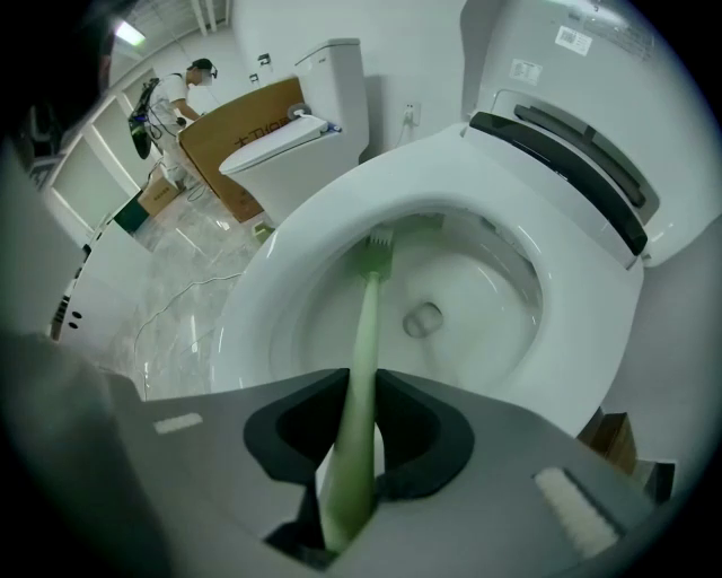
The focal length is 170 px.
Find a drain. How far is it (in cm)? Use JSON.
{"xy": [422, 321], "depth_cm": 37.7}
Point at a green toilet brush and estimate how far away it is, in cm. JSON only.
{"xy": [364, 338], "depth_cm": 12.4}
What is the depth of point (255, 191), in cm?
52.7
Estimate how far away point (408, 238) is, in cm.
32.7
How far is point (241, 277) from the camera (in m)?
0.14
